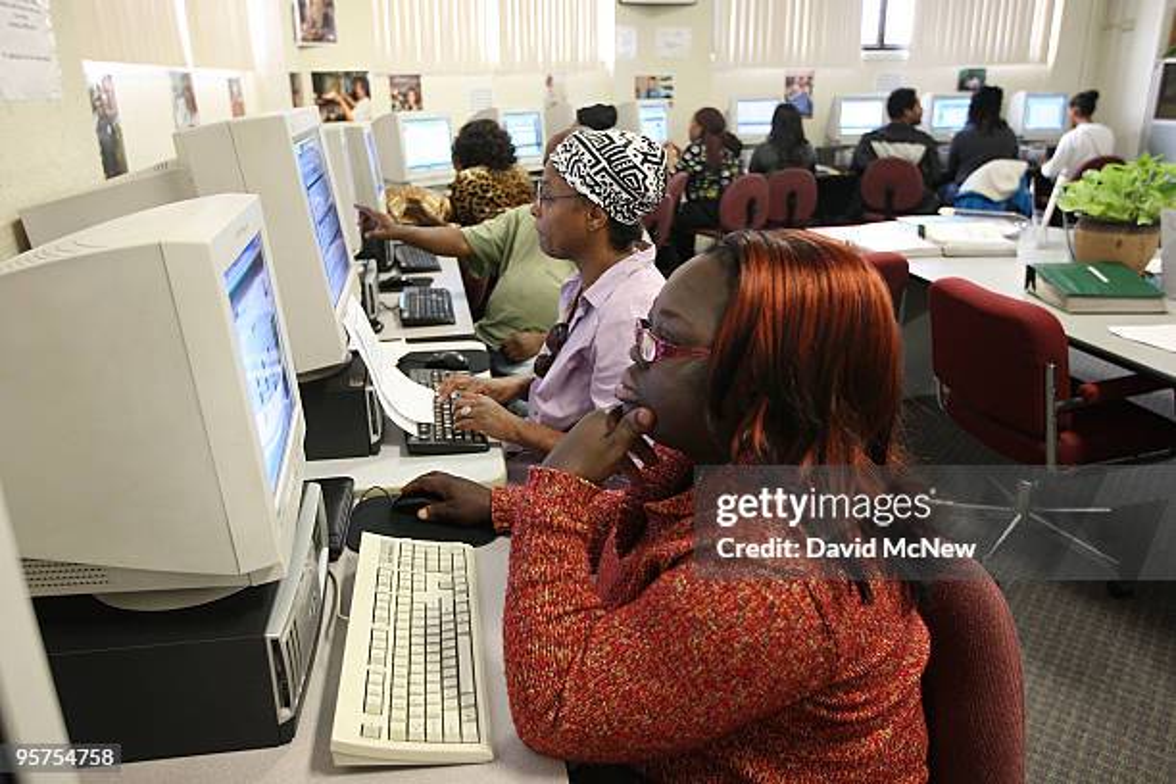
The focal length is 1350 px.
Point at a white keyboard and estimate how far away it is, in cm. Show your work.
Position in the image: (412, 658)
Opposite edges: (408, 763), (417, 540)
Size in pixels = sqrt((417 - 408)**2 + (763 - 540)**2) = 223 px
Physical size ~ 29.4 cm
Depth = focal length * physical size / size in pixels = 1350 * 29.4 / 223 = 178.0 cm
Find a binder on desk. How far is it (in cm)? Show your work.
Position in the image: (1092, 289)
Opposite edges: (1025, 277), (1163, 298)
Size in pixels = sqrt((1163 - 1025)**2 + (298 - 277)**2) = 140 px
Physical size ~ 33.2 cm
Depth = focal length * physical size / size in pixels = 1350 * 33.2 / 140 = 320.1 cm
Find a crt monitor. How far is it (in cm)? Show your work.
Position in the image: (287, 218)
Opposite edges: (243, 118), (346, 360)
Size in pixels = sqrt((346 - 243)**2 + (360 - 118)**2) = 263 px
Physical size ~ 44.0 cm
Depth = focal length * physical size / size in pixels = 1350 * 44.0 / 263 = 225.9 cm
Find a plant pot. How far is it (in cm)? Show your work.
Position in the image: (1115, 243)
Opposite edges: (1075, 239), (1157, 246)
Size in pixels = sqrt((1157 - 1075)**2 + (246 - 239)**2) = 82 px
Physical size ~ 20.7 cm
Depth = focal length * physical size / size in pixels = 1350 * 20.7 / 82 = 340.8 cm
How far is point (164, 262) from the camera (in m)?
1.556
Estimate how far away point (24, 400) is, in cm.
159.4
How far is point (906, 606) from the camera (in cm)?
165.0
